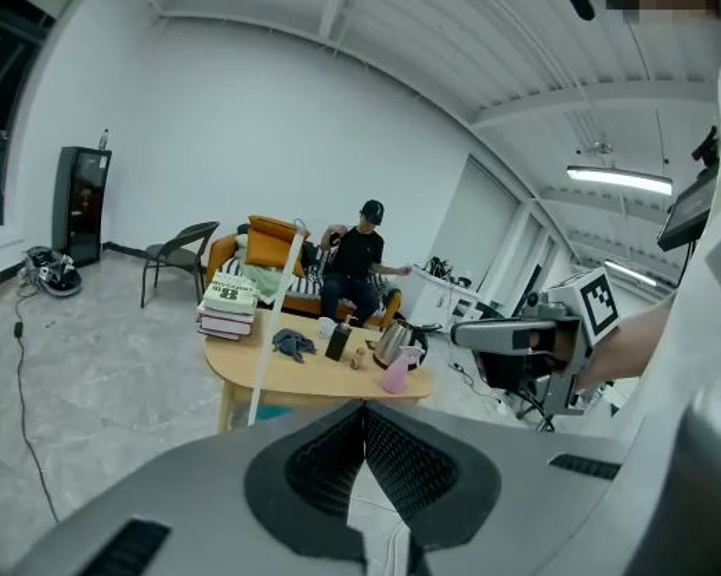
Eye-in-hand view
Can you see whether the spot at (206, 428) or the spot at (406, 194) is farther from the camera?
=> the spot at (406, 194)
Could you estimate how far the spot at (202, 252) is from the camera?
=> 133 cm
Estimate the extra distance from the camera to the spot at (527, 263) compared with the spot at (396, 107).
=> 180 cm
